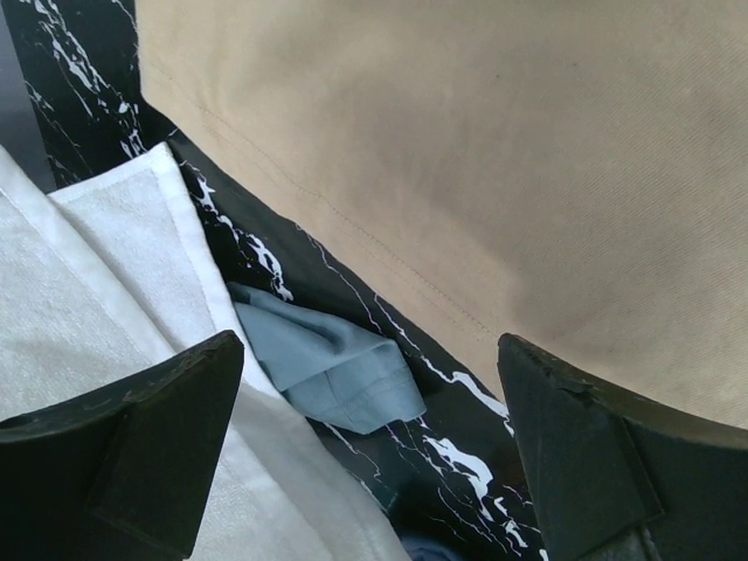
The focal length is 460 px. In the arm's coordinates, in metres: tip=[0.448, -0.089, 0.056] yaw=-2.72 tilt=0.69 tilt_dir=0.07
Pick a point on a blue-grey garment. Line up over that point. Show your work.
Blue-grey garment: at (346, 376)
Spot straight below the gripper: (437, 284)
Error right in the image ≈ -0.044 m
Error up in the image ≈ -0.078 m
Image right, in the arm's axes = (cos(yaw), sin(yaw)) = (cos(-2.72), sin(-2.72)) = (-0.912, -0.409)
Image up, in the arm's axes = (-sin(yaw), cos(yaw)) = (0.409, -0.912)
Move = error right · image right + error up · image up = -0.044 · (-0.912, -0.409) + (-0.078) · (0.409, -0.912) = (0.008, 0.089) m
Target = tip + move = (0.448, -0.089) + (0.008, 0.089) = (0.456, 0.000) m
Length of the move = √(0.008² + 0.089²) = 0.089 m
Lined up before moving (within 0.02 m)? 0.089 ≥ 0.02, so no
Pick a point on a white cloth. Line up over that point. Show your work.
White cloth: at (112, 286)
Spot straight below the gripper: (437, 284)
Error right in the image ≈ -0.182 m
Error up in the image ≈ -0.056 m
Image right, in the arm's axes = (cos(yaw), sin(yaw)) = (cos(-2.72), sin(-2.72)) = (-0.912, -0.409)
Image up, in the arm's axes = (-sin(yaw), cos(yaw)) = (0.409, -0.912)
Move = error right · image right + error up · image up = -0.182 · (-0.912, -0.409) + (-0.056) · (0.409, -0.912) = (0.143, 0.126) m
Target = tip + move = (0.448, -0.089) + (0.143, 0.126) = (0.591, 0.037) m
Length of the move = √(0.143² + 0.126²) = 0.191 m
Lined up before moving (within 0.02 m)? 0.191 ≥ 0.02, so no
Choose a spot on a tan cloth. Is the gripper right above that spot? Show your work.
Tan cloth: at (523, 166)
Spot straight below the gripper: (437, 284)
Error right in the image ≈ 0.023 m
Error up in the image ≈ 0.054 m
Image right, in the arm's axes = (cos(yaw), sin(yaw)) = (cos(-2.72), sin(-2.72)) = (-0.912, -0.409)
Image up, in the arm's axes = (-sin(yaw), cos(yaw)) = (0.409, -0.912)
Move = error right · image right + error up · image up = 0.023 · (-0.912, -0.409) + 0.054 · (0.409, -0.912) = (0.001, -0.059) m
Target = tip + move = (0.448, -0.089) + (0.001, -0.059) = (0.449, -0.148) m
Length of the move = √(0.001² + (-0.059)²) = 0.059 m
Lined up (within 0.02 m)? 0.059 ≥ 0.02, so no
